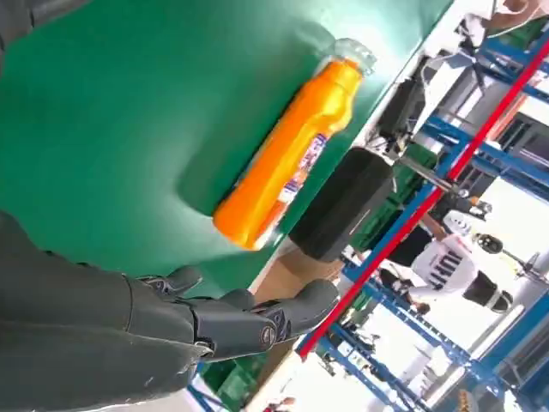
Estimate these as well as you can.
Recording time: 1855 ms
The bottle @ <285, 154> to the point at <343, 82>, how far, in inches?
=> Roughly 4.5 inches in a straight line.
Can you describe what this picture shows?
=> A dark robotic hand reaches over a green table where an orange bottle with a clear cap lies near the edge, with blue racks, a red bar and a person in a white top in the background.
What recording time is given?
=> 1855 ms
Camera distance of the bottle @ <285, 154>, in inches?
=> About 18.2 inches.
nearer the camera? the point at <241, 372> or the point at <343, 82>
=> The point at <343, 82>, I think.
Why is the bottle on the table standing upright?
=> It isn't standing upright; the bottle is lying on its side.
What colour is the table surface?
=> Green
